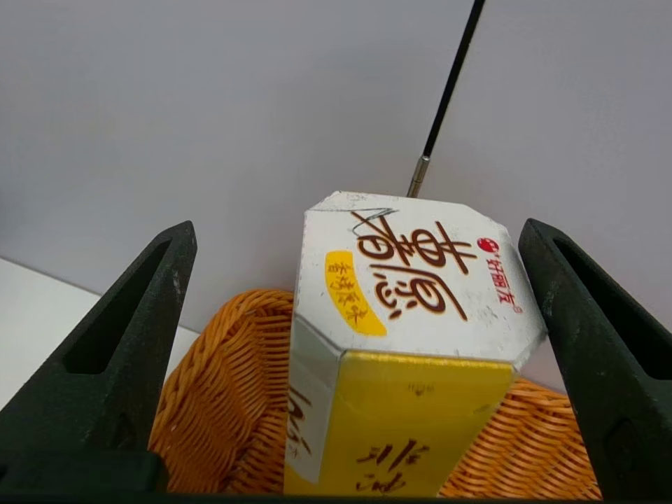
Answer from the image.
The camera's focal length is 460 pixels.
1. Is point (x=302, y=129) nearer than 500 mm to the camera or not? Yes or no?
Yes.
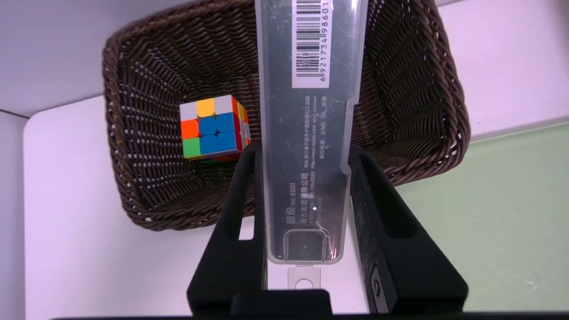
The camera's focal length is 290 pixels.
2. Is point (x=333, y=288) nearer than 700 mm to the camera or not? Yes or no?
Yes.
